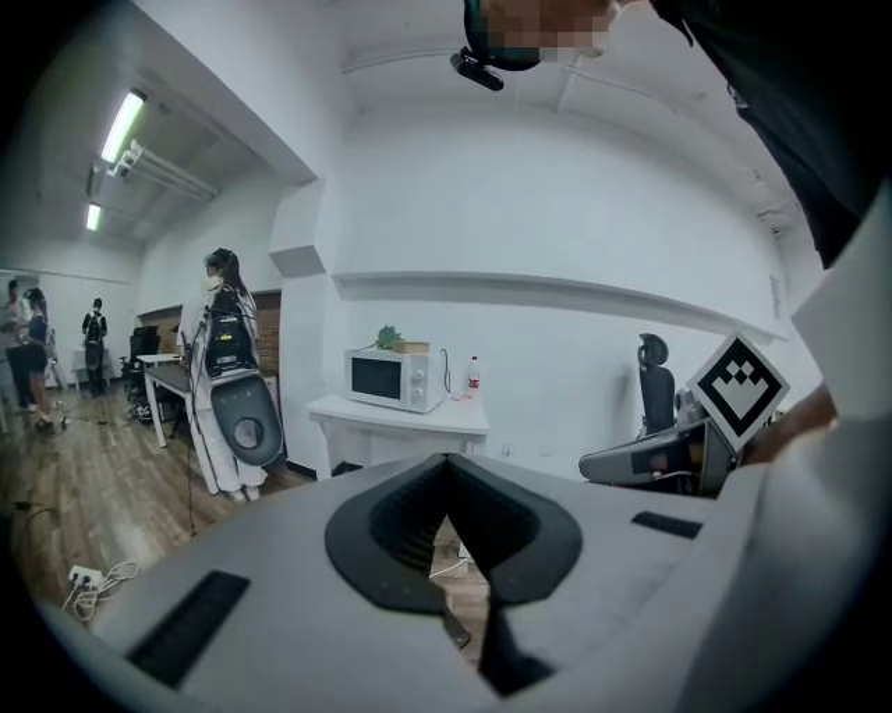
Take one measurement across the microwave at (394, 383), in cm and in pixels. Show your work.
Physical span ≈ 23.6 cm
Edge pixels: (394, 406), (395, 352)
Apparent span = √((395 − 394)² + (406 − 352)²) = 54 px
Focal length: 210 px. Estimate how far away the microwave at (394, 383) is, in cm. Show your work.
Depth = focal length × physical span / apparent span = 210 × 23.6 / 54 = 91.8 cm
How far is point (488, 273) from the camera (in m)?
1.146
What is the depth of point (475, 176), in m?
1.107
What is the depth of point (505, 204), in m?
1.099
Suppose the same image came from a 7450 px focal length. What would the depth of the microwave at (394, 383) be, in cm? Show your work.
Depth = focal length × physical span / apparent span = 7450 × 23.6 / 54 = 3255.9 cm
